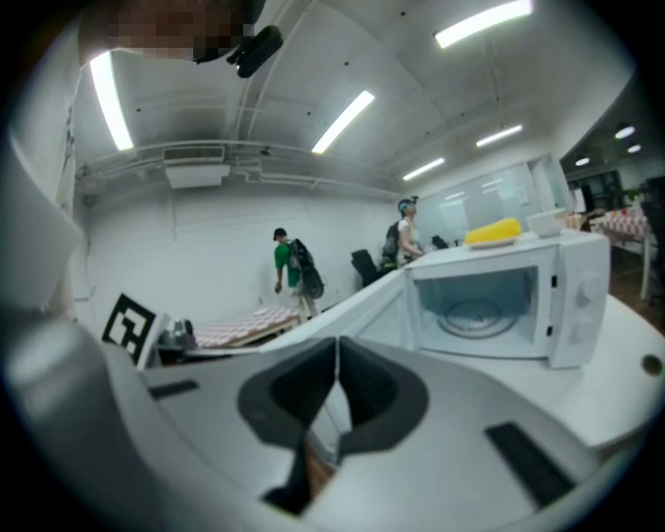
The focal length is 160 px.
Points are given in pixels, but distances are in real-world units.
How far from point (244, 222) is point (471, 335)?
3.232 meters

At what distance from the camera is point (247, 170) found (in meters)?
2.269

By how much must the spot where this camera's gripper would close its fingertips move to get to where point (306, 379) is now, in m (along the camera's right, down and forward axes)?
(-0.010, 0.011, -0.035)

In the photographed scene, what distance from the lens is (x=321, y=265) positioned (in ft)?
11.045

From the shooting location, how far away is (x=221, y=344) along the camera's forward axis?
0.782 metres

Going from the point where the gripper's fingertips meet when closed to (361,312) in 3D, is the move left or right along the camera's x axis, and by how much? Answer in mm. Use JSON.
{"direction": "right", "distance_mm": 51}

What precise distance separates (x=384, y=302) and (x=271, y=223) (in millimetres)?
3064

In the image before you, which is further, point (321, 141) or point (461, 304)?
point (321, 141)

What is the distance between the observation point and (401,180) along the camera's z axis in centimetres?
528.1

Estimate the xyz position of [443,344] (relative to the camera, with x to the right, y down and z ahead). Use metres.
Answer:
(0.279, 0.218, 0.336)

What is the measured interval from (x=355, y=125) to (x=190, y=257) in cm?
403.5

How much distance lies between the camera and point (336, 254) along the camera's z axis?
3.627 meters

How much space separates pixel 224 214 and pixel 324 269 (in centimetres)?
226.5

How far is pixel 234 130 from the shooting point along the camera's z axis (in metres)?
1.687

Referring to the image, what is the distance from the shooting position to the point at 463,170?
353.6 cm

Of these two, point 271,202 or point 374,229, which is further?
point 374,229

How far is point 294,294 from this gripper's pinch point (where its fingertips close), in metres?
2.140

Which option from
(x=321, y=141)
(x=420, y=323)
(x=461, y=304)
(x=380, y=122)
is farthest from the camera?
(x=380, y=122)

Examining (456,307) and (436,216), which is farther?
(436,216)

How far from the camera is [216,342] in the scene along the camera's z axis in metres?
0.803

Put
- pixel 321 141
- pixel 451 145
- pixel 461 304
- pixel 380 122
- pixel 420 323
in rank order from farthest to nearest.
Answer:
pixel 451 145, pixel 380 122, pixel 321 141, pixel 461 304, pixel 420 323

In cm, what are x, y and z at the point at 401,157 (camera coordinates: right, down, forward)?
(200.5, -323.0, 412.2)

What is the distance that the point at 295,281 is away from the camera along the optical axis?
210.5cm

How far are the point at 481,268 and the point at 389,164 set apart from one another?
216.73 inches

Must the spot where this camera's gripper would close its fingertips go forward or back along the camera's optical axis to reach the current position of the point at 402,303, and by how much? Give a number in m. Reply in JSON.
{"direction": "forward", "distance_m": 0.251}

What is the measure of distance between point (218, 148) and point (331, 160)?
104.01 inches

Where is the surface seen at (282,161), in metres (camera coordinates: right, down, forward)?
(-1.165, -2.129, 2.898)
